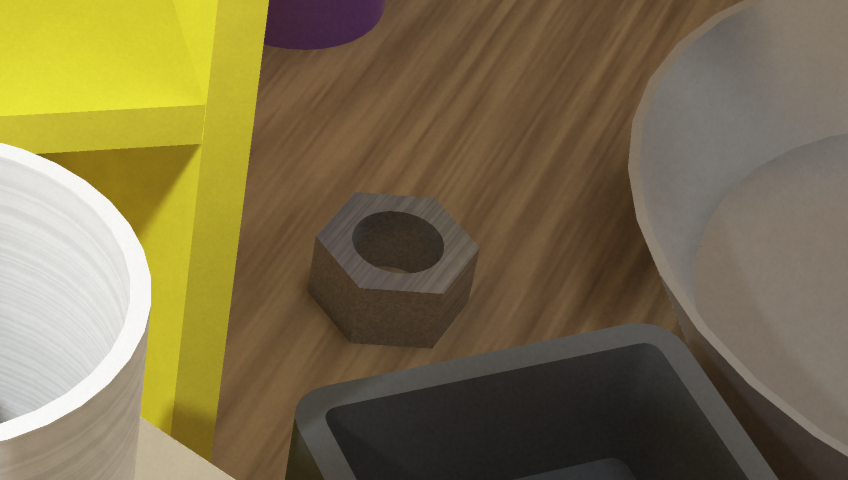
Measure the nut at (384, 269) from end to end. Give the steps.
Physical span ≈ 4.4 cm
Endpoints: (311, 264), (473, 276)
Span in pixels = √((473 - 311)² + (276 - 264)²) = 162 px
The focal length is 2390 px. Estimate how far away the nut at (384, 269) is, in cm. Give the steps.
Distance = focal length × physical span / span in pixels = 2390 × 4.4 / 162 = 64.9 cm
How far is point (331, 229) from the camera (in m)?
0.640
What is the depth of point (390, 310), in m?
0.630
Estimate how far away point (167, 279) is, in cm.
50.5
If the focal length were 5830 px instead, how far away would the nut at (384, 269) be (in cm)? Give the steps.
Distance = focal length × physical span / span in pixels = 5830 × 4.4 / 162 = 158.3 cm
